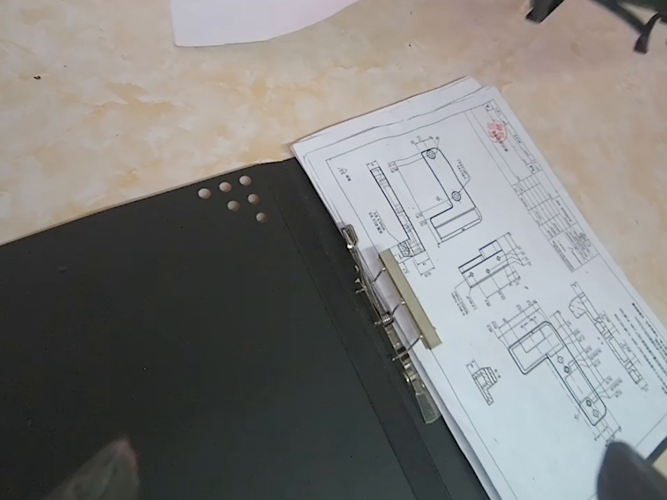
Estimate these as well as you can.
How far away from the viewer does the spot at (450, 199) sit?
A: 84 centimeters
B: 17 centimeters
C: 8 centimeters
D: 38 centimeters
D
More than 80 centimeters between the camera and the spot at (202, 81)?
A: No
B: Yes
A
Tell me how far into the scene the spot at (291, 270) sits, measured from the camera.
A: 51 centimeters
B: 33 centimeters
B
closer one? the spot at (142, 362) / the spot at (571, 372)
A: the spot at (571, 372)
B: the spot at (142, 362)
B
Looking at this photo, what's the depth of the spot at (57, 260)?
A: 50 centimeters
B: 30 centimeters
C: 84 centimeters
B
I need the actual distance from the spot at (450, 199) to the spot at (571, 372), not the on-screen one.
A: 10 centimeters
B: 23 centimeters
C: 15 centimeters
D: 36 centimeters
C
the camera and the spot at (381, 461) less than 50 centimeters apart?
A: Yes
B: No
A
